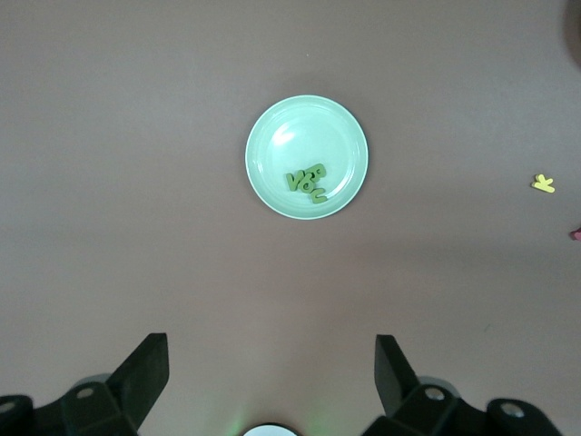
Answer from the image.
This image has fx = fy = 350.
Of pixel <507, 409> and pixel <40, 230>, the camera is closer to pixel <507, 409>.
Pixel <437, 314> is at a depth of 636 millimeters.
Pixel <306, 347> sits 669 millimeters from the camera.
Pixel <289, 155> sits 594 millimeters from the camera.
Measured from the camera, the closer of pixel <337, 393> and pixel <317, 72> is pixel <317, 72>.
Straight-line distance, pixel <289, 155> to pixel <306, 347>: 360 millimeters.
